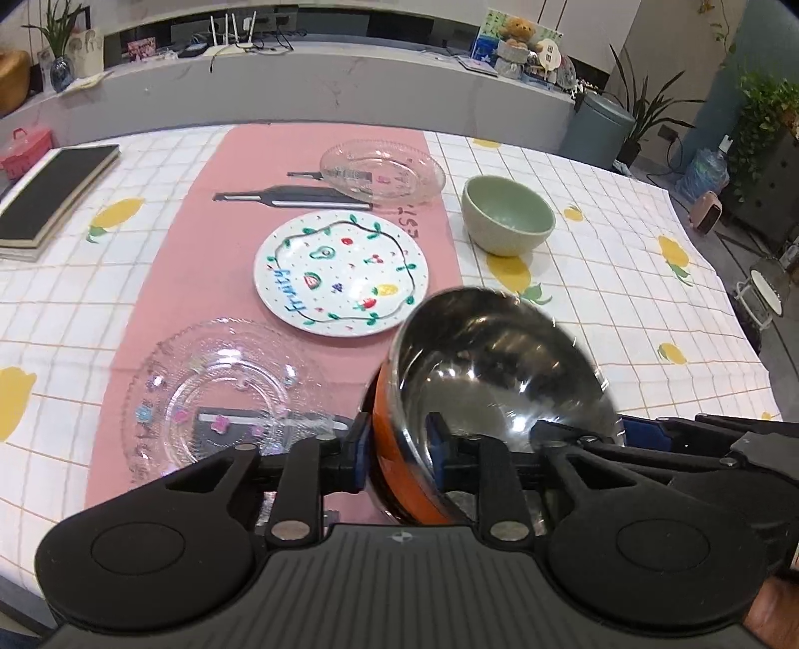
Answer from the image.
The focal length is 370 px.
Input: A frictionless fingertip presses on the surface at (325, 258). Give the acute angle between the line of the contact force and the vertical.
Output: 2°
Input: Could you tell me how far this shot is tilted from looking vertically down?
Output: 38°
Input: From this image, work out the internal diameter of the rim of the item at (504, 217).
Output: 9.2 cm
